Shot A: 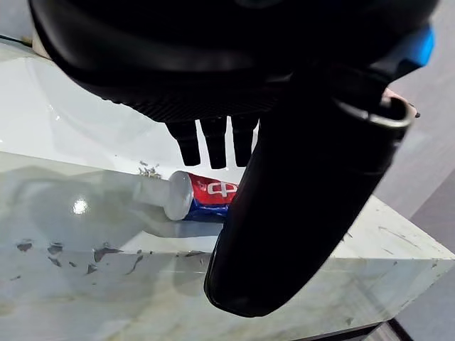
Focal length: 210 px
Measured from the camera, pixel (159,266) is 0.141 m away.
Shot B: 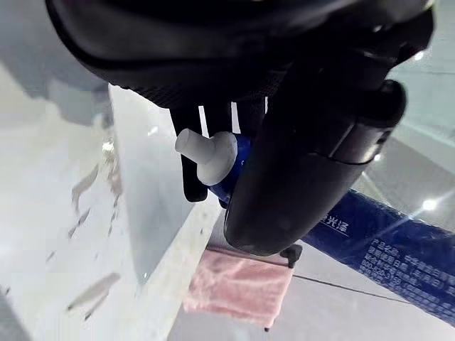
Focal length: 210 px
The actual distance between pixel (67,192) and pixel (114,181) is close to 0.036 m.
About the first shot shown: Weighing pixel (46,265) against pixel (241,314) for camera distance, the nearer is pixel (241,314).
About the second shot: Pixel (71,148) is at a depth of 0.112 m.
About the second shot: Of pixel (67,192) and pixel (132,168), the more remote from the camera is pixel (132,168).
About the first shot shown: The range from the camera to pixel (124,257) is 0.127 m.
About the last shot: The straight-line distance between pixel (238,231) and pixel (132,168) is 0.131 m.
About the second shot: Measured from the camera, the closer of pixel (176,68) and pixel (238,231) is pixel (176,68).
